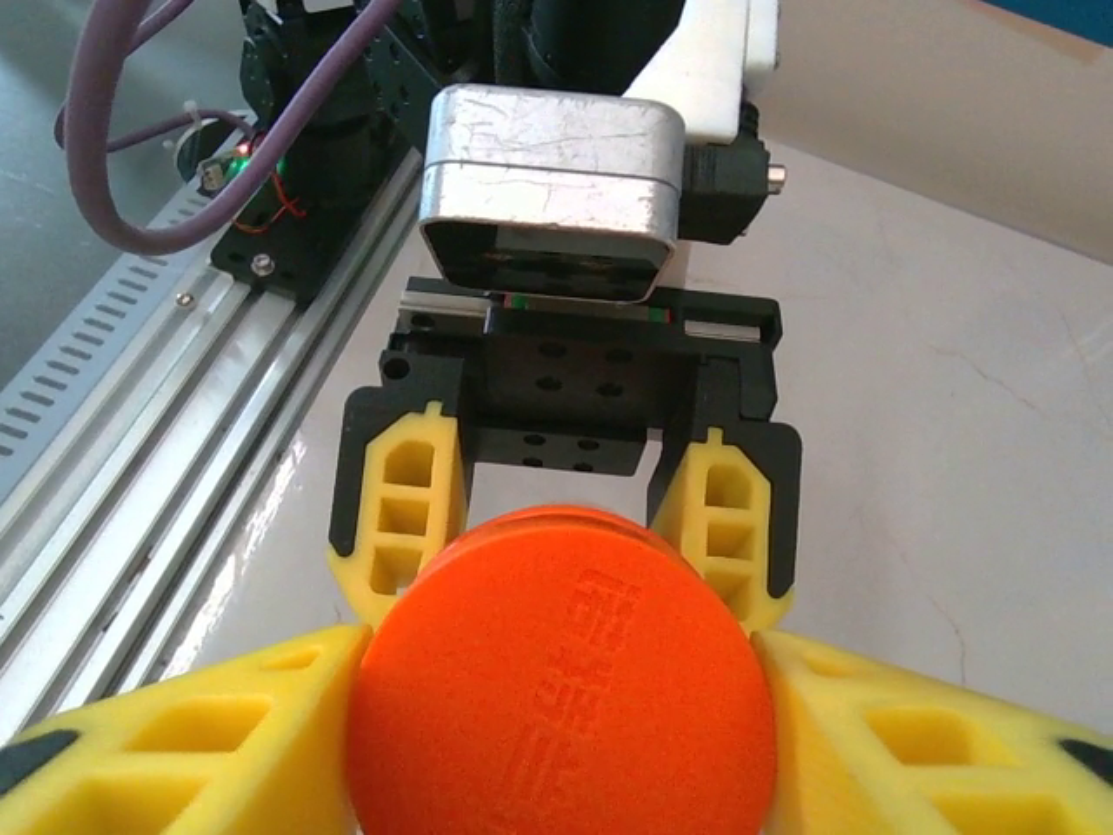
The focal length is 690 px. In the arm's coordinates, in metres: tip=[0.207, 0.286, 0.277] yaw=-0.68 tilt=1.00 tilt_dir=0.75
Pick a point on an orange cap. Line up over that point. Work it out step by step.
Orange cap: at (559, 682)
Where the gripper would land: (562, 661)
Offset right in the picture ≈ -0.006 m
Offset up in the picture ≈ -0.006 m
Picture right, in the arm's axes = (cos(yaw), sin(yaw)) = (cos(-0.68), sin(-0.68)) = (0.778, -0.629)
Picture up, in the arm's axes = (-sin(yaw), cos(yaw)) = (0.629, 0.778)
Move = offset right · picture right + offset up · picture up = -0.006 · (0.778, -0.629) + (-0.006) · (0.629, 0.778) = (-0.008, -0.001) m
Goal = tip + move = (0.207, 0.286) + (-0.008, -0.001) = (0.199, 0.285) m
Length of the move = √((-0.008)² + (-0.001)²) = 0.008 m
Lined up to begin with (within 0.02 m)? 0.008 < 0.02, so yes
